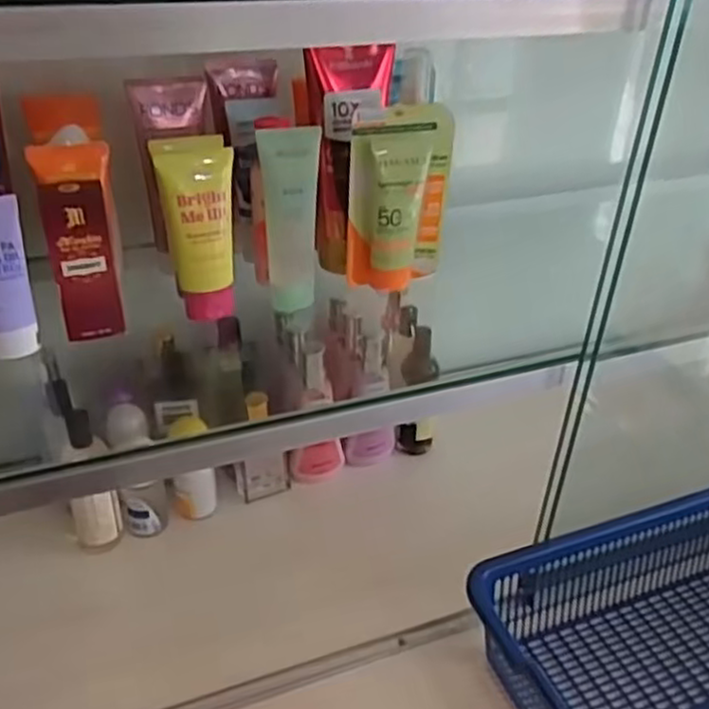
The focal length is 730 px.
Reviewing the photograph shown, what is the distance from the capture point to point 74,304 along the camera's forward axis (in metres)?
0.500

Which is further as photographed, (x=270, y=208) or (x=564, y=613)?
(x=564, y=613)

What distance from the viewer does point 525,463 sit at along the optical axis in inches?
31.15

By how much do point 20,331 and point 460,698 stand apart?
1.387 ft

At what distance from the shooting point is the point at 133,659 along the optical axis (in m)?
0.694

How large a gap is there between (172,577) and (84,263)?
36.7 cm

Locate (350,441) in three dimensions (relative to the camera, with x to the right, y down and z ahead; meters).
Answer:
(-0.004, 0.090, 0.759)

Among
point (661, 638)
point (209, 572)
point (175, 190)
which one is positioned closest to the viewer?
point (175, 190)

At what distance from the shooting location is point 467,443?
0.800 meters

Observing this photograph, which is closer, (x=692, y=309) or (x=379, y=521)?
(x=379, y=521)

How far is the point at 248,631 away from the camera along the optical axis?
76.8 centimetres

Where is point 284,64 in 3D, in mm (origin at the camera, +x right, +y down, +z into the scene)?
(-57, -237, 597)

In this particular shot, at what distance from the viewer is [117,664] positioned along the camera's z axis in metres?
0.683

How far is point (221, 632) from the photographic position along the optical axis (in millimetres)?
753

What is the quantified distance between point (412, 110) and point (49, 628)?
0.537m

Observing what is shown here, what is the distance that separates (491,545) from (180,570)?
335 millimetres

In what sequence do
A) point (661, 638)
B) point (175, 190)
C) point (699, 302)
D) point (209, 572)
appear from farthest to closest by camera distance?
1. point (699, 302)
2. point (209, 572)
3. point (661, 638)
4. point (175, 190)

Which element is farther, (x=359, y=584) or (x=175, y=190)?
(x=359, y=584)

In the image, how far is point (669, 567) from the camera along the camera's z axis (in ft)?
2.142

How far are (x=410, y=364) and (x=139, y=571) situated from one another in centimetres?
33.3

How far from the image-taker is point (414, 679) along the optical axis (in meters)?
0.579

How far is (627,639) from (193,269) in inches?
18.10

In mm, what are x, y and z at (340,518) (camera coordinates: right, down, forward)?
(-15, 182, 810)
